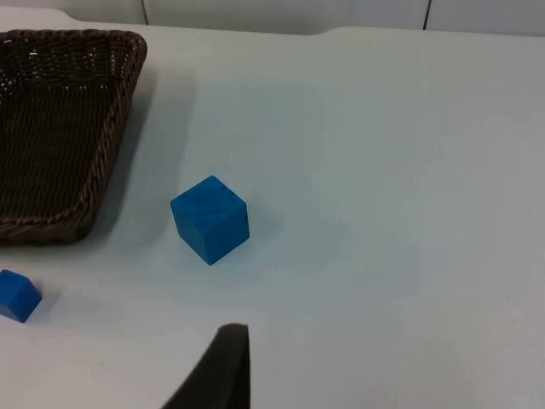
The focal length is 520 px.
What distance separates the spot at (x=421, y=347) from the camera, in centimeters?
I'd say 41.2 cm.
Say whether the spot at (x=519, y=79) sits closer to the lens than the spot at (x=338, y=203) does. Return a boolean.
False
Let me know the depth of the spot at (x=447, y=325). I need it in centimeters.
About 42.5 cm from the camera.
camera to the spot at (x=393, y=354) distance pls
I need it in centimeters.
Somewhere near 40.9 cm.
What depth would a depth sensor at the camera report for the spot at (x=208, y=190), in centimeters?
About 46.0 cm.
